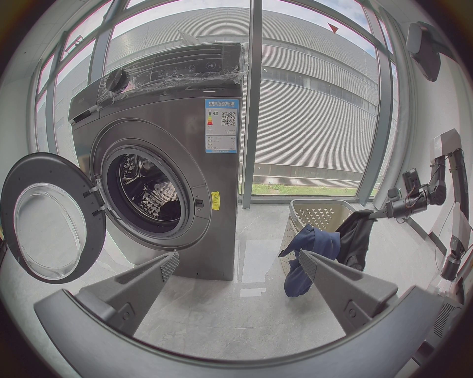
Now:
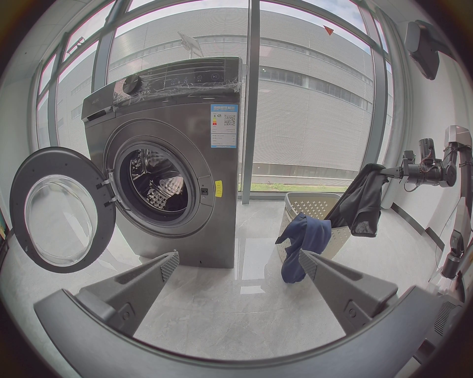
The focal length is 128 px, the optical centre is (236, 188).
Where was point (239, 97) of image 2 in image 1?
[240, 93]
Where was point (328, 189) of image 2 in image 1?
[328, 190]
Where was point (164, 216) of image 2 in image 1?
[158, 226]
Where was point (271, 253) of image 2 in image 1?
[273, 262]
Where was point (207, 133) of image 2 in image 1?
[201, 135]
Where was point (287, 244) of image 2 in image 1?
[292, 256]
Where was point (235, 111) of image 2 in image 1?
[235, 107]
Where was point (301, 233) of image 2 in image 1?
[309, 247]
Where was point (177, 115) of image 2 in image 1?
[165, 114]
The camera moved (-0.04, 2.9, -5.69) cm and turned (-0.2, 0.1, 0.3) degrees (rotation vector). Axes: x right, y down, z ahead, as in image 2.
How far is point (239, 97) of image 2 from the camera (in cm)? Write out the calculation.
In image 1: (240, 93)
Lens distortion: too large to triangulate
Estimated depth ≈ 27.0 cm
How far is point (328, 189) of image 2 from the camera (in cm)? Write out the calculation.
In image 1: (328, 190)
Lens distortion: too large to triangulate
Estimated depth ≈ 135.3 cm
